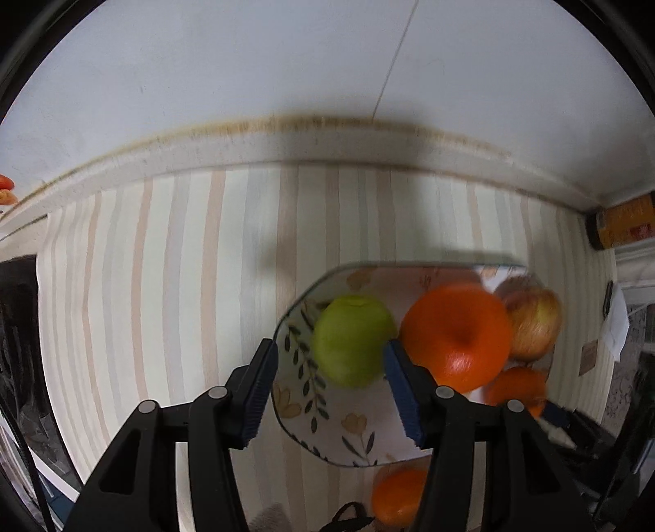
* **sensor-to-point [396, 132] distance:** 160 mm.
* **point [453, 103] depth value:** 125 mm.
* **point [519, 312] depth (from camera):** 147 mm.
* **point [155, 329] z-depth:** 172 mm.
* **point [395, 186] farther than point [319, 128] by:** 44 mm.
